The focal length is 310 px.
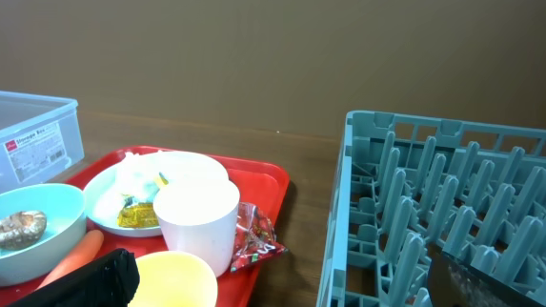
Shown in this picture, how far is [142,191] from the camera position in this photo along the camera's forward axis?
415mm

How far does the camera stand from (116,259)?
0.086m

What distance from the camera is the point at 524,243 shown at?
0.868ft

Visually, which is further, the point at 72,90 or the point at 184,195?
the point at 72,90

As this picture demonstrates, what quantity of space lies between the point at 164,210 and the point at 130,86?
481 mm

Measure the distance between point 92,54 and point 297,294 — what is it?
2.115 ft

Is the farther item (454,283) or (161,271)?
(161,271)

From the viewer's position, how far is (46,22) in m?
0.649

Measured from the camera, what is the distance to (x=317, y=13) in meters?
0.524

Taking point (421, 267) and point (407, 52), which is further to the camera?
point (407, 52)

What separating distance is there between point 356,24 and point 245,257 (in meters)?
0.425

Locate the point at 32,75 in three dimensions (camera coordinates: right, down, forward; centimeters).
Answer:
(-55.5, -18.0, 72.0)

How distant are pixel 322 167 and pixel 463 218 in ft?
0.861

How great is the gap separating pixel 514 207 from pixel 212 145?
46.6 cm

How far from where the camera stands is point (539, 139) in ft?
1.385

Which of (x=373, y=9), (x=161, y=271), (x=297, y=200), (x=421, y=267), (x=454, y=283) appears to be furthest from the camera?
(x=373, y=9)

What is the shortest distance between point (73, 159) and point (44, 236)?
0.177 m

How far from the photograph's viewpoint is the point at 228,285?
29.6cm

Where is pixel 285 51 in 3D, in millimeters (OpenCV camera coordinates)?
(23, -188, 565)

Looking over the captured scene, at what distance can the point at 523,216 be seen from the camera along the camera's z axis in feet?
1.186

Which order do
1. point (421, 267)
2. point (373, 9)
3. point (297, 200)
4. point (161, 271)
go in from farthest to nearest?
1. point (373, 9)
2. point (297, 200)
3. point (421, 267)
4. point (161, 271)

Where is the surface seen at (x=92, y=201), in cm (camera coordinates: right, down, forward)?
(-23.5, 6.3, 40.6)

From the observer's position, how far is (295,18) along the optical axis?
536 millimetres
